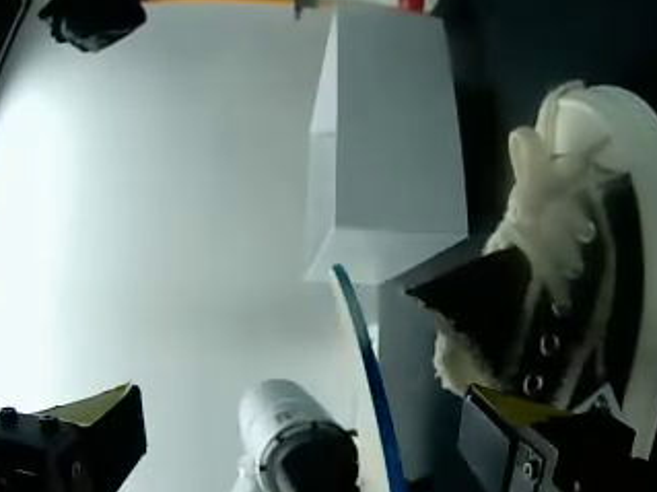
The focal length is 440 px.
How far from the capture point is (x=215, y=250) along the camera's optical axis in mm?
1647

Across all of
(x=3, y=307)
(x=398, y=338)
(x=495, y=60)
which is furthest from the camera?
(x=3, y=307)

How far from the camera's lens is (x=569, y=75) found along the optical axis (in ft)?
0.85

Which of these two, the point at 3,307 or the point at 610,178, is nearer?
the point at 610,178

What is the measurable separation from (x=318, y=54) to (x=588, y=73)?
181.1 cm

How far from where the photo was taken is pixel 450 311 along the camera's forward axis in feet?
0.56

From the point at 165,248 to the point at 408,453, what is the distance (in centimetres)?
133.9

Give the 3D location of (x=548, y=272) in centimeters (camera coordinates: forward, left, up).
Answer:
(17.0, -9.5, -1.2)

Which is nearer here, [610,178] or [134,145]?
[610,178]

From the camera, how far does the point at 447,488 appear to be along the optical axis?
41.4cm

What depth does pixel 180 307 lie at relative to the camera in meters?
1.58

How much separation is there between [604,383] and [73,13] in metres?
1.70

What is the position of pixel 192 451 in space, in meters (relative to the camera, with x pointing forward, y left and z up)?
(1.467, 0.508, -0.786)

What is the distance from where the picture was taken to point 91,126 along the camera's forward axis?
1.70 meters

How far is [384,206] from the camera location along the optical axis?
0.42 m

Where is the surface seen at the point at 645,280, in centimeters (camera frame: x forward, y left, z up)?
(15.7, -14.2, -1.6)

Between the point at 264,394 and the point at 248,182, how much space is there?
52.23 inches

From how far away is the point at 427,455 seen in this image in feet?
1.59

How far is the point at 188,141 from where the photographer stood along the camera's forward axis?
1.73m

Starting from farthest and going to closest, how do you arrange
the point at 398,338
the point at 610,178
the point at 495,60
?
the point at 398,338 > the point at 495,60 > the point at 610,178

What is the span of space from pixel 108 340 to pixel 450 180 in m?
1.53

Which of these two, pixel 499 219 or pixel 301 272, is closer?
pixel 499 219

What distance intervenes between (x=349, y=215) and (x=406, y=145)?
0.10 m
